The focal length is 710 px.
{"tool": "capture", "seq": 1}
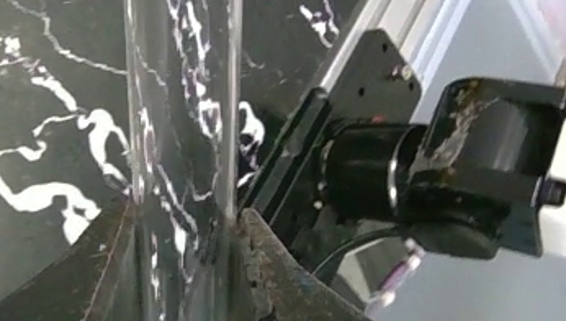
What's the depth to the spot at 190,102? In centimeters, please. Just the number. 11
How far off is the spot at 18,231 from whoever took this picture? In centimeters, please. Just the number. 31
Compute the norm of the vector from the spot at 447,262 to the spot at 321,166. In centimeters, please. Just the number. 18
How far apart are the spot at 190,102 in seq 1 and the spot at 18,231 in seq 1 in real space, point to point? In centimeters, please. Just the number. 23
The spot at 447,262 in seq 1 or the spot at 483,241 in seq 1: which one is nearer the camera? spot at 483,241 in seq 1
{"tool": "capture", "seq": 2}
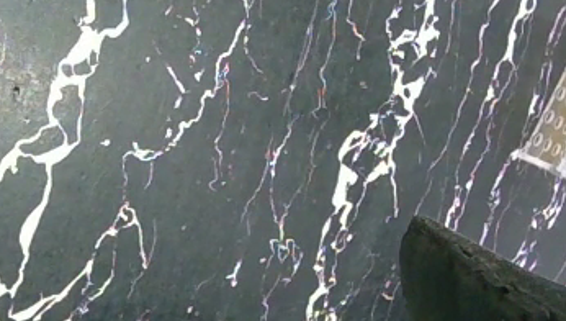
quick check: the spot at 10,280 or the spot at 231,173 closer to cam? spot at 10,280
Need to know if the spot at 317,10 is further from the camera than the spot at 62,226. yes
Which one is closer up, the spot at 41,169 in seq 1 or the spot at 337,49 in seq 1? spot at 41,169 in seq 1
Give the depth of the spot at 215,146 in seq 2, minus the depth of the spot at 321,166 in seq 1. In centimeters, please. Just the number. -10
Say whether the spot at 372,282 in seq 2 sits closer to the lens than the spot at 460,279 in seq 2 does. no
